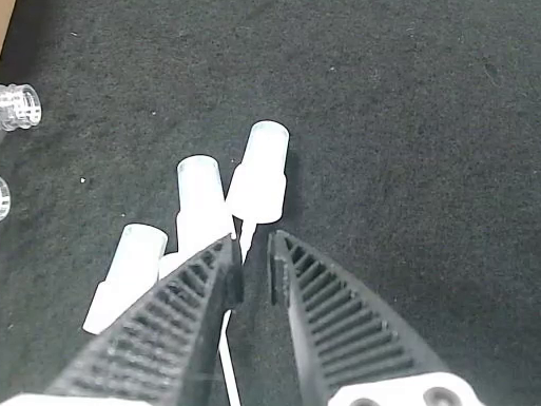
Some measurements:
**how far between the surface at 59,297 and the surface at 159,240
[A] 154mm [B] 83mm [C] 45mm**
C

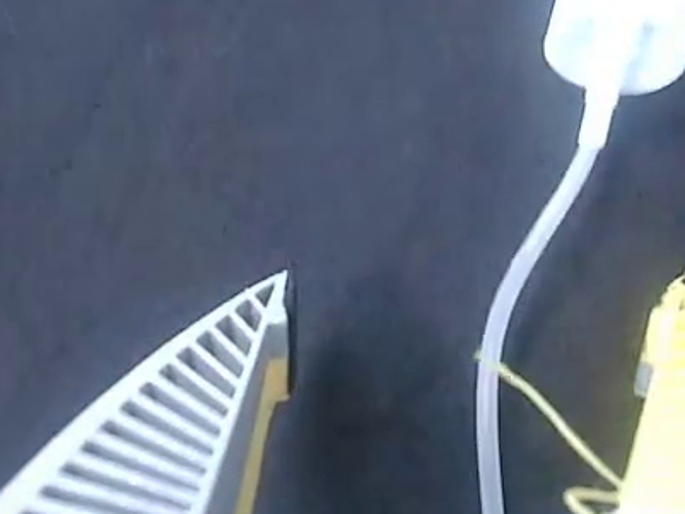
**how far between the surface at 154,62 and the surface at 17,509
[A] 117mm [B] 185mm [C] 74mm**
A

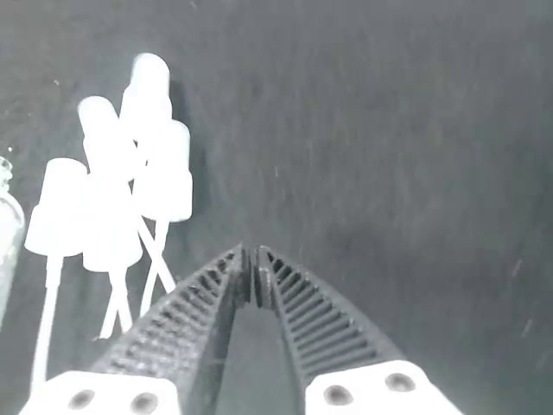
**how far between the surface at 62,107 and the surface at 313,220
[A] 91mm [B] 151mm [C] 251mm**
B

